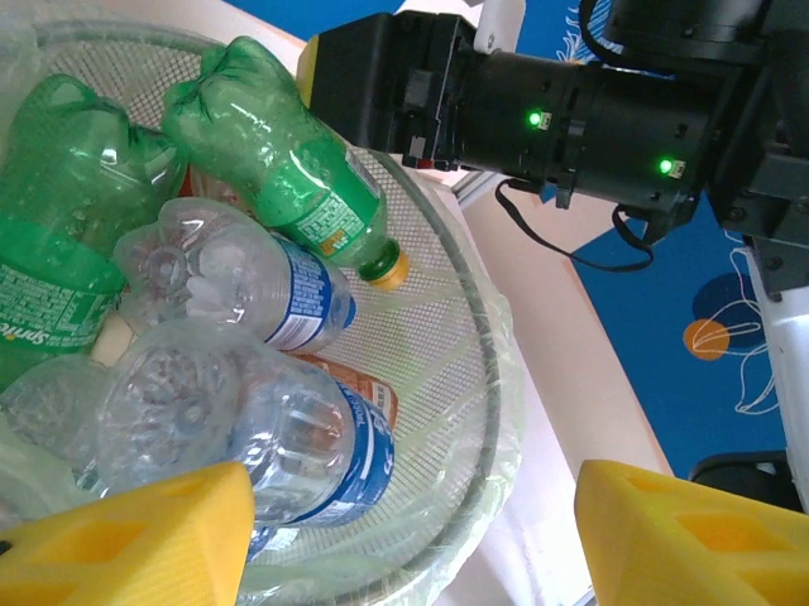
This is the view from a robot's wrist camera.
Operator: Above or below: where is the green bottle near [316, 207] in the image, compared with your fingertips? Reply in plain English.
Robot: The green bottle near [316, 207] appears above the fingertips in the image.
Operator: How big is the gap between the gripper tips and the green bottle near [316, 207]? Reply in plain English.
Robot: Right now, the green bottle near [316, 207] is 6.6 inches from the gripper tips.
